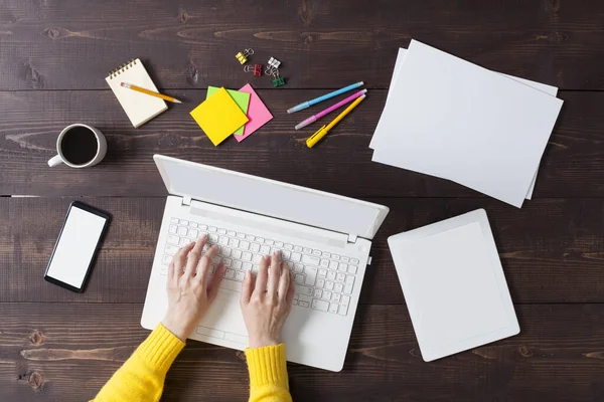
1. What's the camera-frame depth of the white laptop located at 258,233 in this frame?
It's 58.1 in away.
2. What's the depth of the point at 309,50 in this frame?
It's 59.1 in away.
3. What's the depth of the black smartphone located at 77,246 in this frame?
It's 59.3 in away.
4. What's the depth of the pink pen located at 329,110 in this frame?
It's 58.6 in away.
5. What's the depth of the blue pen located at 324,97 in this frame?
It's 58.6 in away.
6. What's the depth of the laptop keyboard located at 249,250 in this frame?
It's 58.3 in away.
